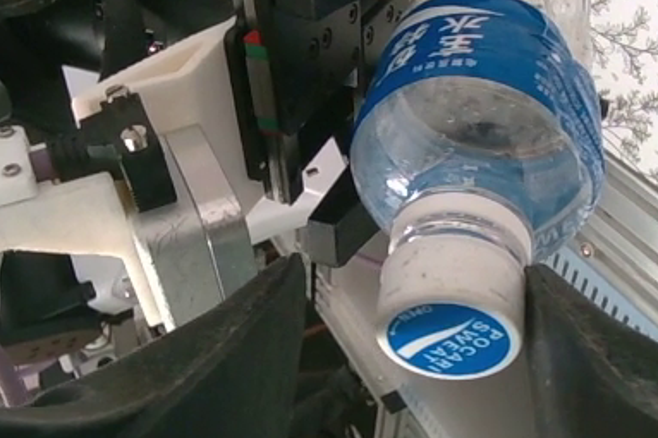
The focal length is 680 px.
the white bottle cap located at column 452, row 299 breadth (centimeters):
2.8
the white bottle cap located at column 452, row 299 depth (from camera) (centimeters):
12.5
